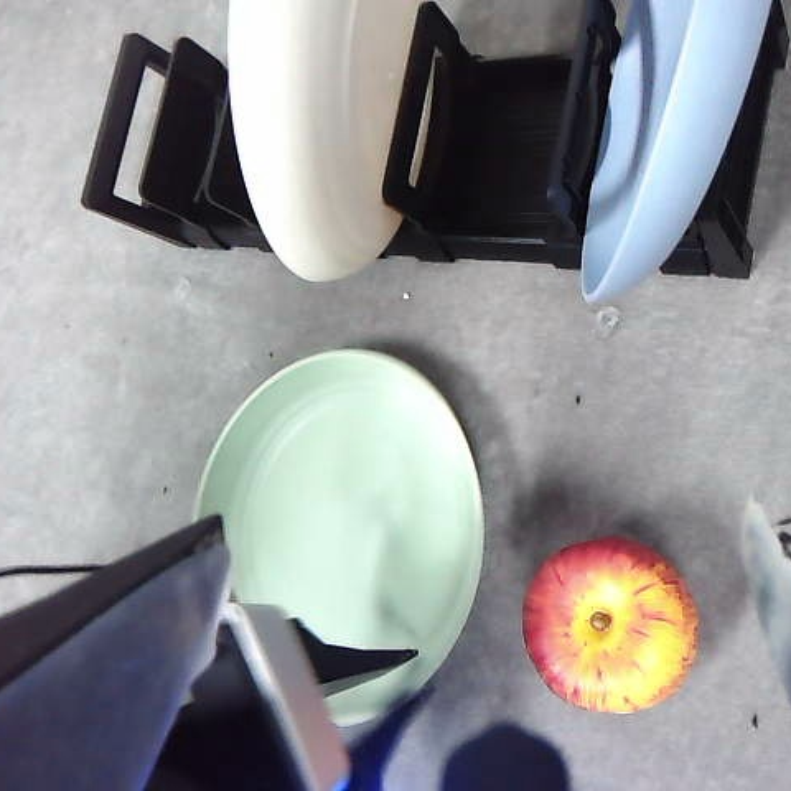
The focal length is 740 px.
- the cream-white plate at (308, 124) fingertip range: 7.9 inches.
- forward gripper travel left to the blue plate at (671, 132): 4.2 inches.
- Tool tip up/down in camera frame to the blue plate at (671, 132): Up.
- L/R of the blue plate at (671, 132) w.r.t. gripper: Right.
